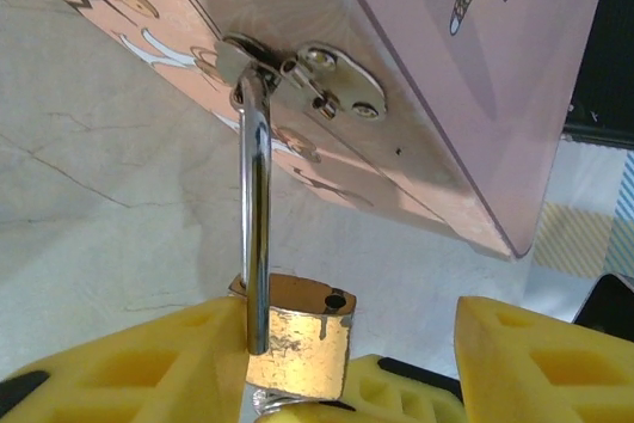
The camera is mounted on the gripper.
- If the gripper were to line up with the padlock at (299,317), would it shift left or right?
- Left.
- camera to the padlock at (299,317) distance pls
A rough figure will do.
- ~10 centimetres.
